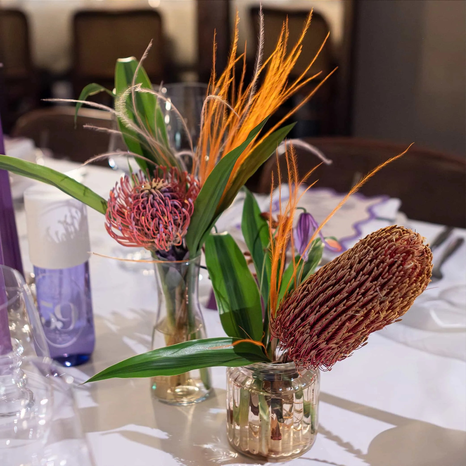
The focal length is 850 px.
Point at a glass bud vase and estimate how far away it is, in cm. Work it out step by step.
Pixel: (179, 330)
Edge pixels: (176, 261), (182, 404)
Apparent size = sqrt((182 - 176)**2 + (404 - 261)**2) = 143 px
Real size ~ 15.3 cm
Depth = focal length * real size / apparent size = 850 * 15.3 / 143 = 90.9 cm
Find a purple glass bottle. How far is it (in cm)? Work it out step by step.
Pixel: (62, 272)
Edge pixels: (49, 187), (74, 364)
Apparent size = sqrt((74 - 49)**2 + (364 - 187)**2) = 179 px
Real size ~ 20.5 cm
Depth = focal length * real size / apparent size = 850 * 20.5 / 179 = 97.3 cm
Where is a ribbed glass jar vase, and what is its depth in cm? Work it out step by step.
Pixel: (272, 410)
Edge pixels: (264, 363), (279, 461)
Apparent size = sqrt((279 - 264)**2 + (461 - 363)**2) = 99 px
Real size ~ 9.5 cm
Depth = focal length * real size / apparent size = 850 * 9.5 / 99 = 81.6 cm
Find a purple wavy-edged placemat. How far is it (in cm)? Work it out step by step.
Pixel: (354, 225)
Edge pixels: (236, 224), (376, 215)
Apparent size = sqrt((376 - 236)**2 + (224 - 215)**2) = 140 px
Real size ~ 20.6 cm
Depth = focal length * real size / apparent size = 850 * 20.6 / 140 = 125.1 cm
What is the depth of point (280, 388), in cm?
80.3
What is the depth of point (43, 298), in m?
0.984
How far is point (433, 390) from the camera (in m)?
0.948
